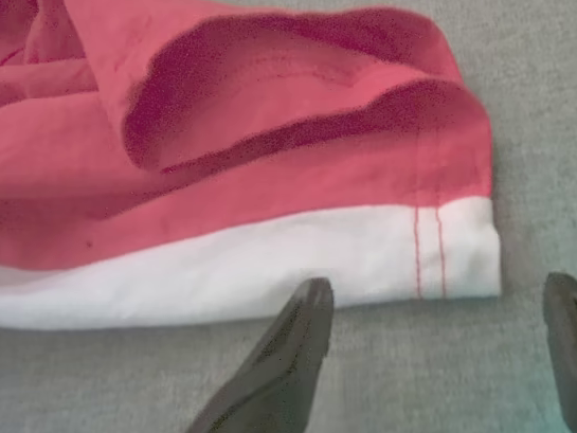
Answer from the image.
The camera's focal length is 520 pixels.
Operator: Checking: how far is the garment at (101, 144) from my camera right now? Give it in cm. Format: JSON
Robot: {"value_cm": 15.3}
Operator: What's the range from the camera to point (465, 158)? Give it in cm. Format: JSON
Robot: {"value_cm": 11.7}
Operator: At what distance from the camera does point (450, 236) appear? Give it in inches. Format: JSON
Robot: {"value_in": 4.2}
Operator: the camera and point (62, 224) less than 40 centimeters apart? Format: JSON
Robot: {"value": true}
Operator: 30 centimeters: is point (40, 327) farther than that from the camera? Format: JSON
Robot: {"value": false}
